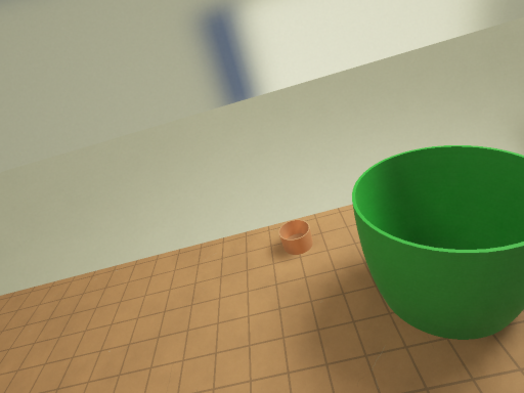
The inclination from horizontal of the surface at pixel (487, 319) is 79 deg.
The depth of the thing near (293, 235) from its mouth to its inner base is 34 millimeters.
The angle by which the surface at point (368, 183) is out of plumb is 1 deg.
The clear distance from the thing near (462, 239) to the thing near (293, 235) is 124 millimeters.
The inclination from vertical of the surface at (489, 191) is 4 deg.
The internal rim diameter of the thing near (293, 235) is 57 millimeters.
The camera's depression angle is 31 deg.
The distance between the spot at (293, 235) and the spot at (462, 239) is 289 millimeters.
